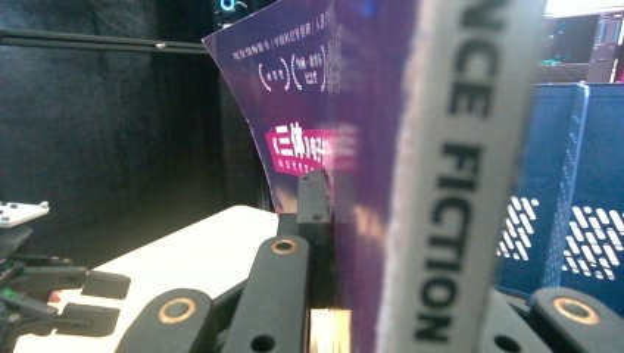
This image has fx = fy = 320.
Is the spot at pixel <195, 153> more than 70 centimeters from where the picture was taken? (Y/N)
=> Y
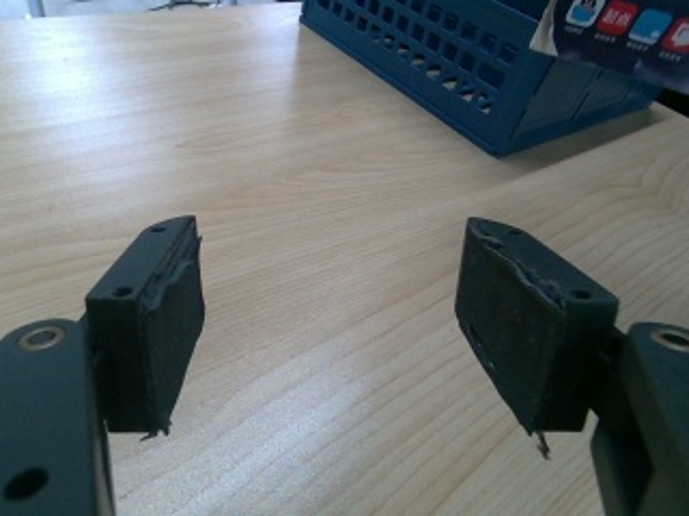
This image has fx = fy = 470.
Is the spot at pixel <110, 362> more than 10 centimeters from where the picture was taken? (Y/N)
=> N
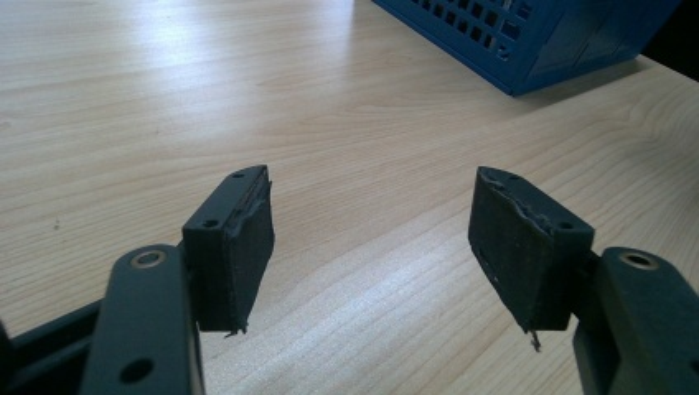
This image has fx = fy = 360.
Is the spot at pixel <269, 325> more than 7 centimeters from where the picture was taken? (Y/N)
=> Y
